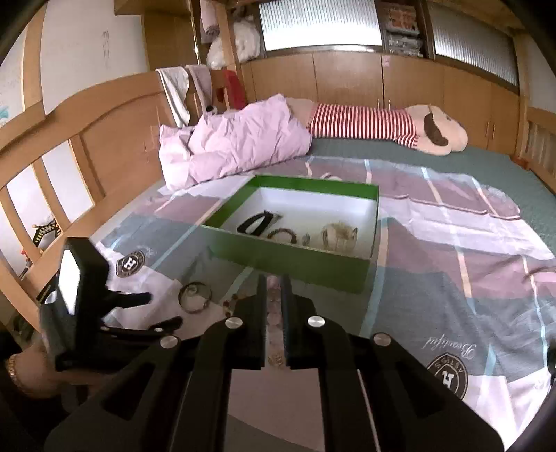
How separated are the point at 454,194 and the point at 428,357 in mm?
475

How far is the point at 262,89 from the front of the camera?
3.648 ft

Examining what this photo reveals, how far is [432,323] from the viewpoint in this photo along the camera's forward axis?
20.9 centimetres

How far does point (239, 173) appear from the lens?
69.3 centimetres

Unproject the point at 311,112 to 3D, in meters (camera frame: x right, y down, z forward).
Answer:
(0.176, -0.544, 0.912)

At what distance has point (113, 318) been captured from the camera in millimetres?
277

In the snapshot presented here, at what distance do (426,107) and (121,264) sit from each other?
129.3cm

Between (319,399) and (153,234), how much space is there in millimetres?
494

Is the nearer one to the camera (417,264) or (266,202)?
(417,264)

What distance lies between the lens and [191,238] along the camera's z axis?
0.44 meters

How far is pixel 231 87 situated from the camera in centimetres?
101.6

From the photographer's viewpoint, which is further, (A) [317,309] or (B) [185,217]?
(B) [185,217]

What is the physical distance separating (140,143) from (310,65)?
96.3 cm

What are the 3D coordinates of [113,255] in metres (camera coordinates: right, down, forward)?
(-0.409, 0.073, 0.426)

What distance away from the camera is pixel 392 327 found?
0.743ft

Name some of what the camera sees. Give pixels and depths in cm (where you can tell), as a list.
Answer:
- pink quilt [236,139]: 65.9 cm
- long striped plush toy [382,125]: 81.3 cm
- patchwork sheet [451,250]: 29.7 cm
- wooden headboard [87,132]
- pale purple bead bracelet [274,306]
- green box [295,257]: 29.0 cm

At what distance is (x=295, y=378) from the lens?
20.0cm

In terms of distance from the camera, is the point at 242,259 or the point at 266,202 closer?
the point at 242,259
